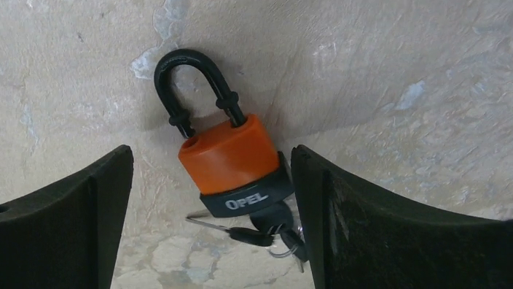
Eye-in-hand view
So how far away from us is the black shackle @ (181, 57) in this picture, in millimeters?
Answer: 136mm, roughly.
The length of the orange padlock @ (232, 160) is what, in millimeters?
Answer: I make the orange padlock @ (232, 160) about 84mm.
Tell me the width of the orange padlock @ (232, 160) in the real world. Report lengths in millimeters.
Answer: Best guess: 36mm.
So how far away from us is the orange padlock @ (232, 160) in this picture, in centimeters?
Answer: The camera is 15cm from the orange padlock @ (232, 160).
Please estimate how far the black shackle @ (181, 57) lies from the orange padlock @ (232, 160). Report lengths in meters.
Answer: I'd say 0.05m.
